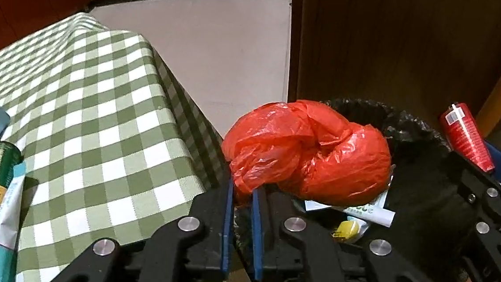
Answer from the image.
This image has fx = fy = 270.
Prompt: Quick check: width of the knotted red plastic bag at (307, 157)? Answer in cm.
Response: Approximately 4.5cm.

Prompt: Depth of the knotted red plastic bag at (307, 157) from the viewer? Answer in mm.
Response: Around 114mm.

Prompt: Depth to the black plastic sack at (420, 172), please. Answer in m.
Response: 0.241m or so.

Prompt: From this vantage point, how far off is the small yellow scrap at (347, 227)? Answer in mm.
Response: Approximately 230mm.

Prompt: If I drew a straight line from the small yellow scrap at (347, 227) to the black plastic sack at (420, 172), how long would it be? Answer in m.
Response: Just about 0.099m.

